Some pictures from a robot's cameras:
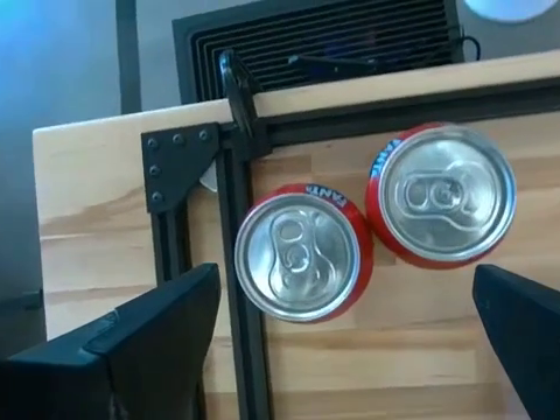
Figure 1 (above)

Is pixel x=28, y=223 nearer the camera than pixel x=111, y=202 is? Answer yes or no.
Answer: no
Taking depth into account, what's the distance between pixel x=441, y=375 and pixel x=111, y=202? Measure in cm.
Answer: About 28.7cm apart.
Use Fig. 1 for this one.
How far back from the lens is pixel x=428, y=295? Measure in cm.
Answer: Roughly 26.0cm from the viewpoint.
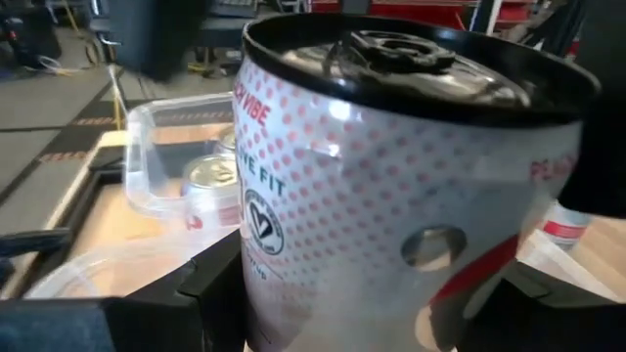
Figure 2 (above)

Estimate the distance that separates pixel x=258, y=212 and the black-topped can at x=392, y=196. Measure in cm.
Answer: I get 2.6cm.
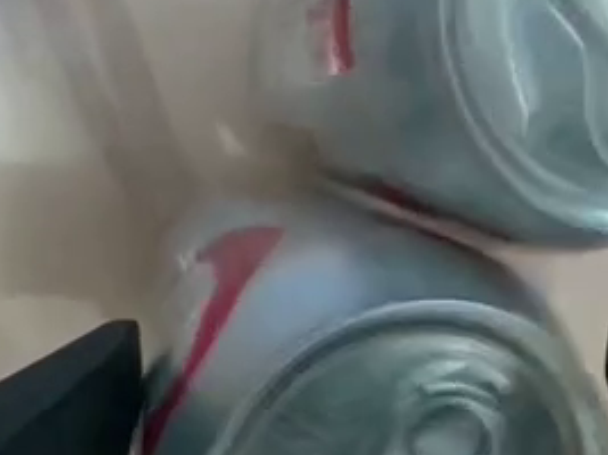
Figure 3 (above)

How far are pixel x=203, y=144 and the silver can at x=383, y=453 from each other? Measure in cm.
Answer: Straight line: 12.5cm.
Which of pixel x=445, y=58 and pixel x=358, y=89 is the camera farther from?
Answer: My answer is pixel x=358, y=89.
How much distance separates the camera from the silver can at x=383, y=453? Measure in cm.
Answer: Roughly 9.3cm.
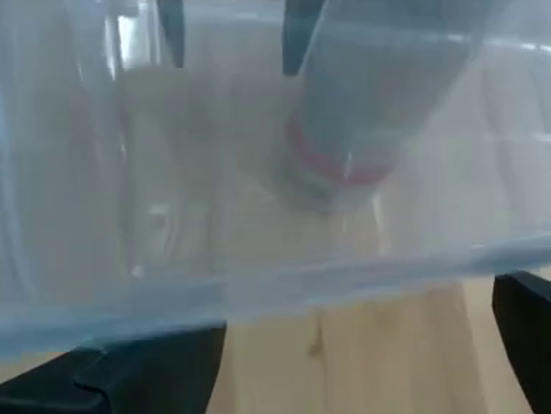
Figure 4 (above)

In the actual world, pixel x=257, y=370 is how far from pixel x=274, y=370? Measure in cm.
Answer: Straight line: 0.8cm.
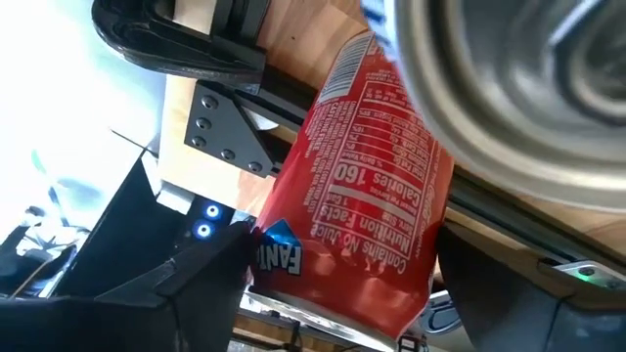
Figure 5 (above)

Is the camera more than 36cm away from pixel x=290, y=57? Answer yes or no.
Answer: no
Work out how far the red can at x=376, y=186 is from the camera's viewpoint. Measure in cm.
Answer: I'd say 9.7cm.
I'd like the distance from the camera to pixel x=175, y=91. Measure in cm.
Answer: 20.5cm, roughly.
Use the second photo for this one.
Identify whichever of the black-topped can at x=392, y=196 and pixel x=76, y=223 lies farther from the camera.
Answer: I think pixel x=76, y=223.
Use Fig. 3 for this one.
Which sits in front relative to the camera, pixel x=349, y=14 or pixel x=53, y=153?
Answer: Pixel x=349, y=14 is closest.
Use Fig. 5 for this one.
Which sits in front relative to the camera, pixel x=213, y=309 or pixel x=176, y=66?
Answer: Pixel x=213, y=309 is the nearer one.
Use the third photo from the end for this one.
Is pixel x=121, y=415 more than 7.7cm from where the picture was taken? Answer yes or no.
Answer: yes
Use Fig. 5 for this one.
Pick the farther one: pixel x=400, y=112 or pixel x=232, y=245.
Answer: Pixel x=400, y=112 sits farther back.
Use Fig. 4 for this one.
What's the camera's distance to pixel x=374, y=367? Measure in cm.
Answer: Pixel x=374, y=367 sits about 24.7cm away.
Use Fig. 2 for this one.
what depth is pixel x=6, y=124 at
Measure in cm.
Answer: I'd say 250.1cm.
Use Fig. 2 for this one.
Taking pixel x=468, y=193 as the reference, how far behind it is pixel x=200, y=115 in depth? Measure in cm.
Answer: My estimate is 31.5cm.
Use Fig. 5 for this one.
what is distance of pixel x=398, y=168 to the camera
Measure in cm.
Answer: About 10.0cm from the camera.
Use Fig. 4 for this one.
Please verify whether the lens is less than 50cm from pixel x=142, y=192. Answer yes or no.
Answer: yes
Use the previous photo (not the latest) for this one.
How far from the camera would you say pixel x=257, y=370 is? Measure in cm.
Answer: 23.7cm or so.
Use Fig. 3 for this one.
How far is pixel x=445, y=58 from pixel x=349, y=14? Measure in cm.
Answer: Estimated: 2.3cm.
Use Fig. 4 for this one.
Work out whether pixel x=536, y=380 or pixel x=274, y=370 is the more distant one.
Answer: Pixel x=274, y=370 is more distant.
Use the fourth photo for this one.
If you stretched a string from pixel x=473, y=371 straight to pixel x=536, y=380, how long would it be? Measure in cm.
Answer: It comes to 18.9cm.
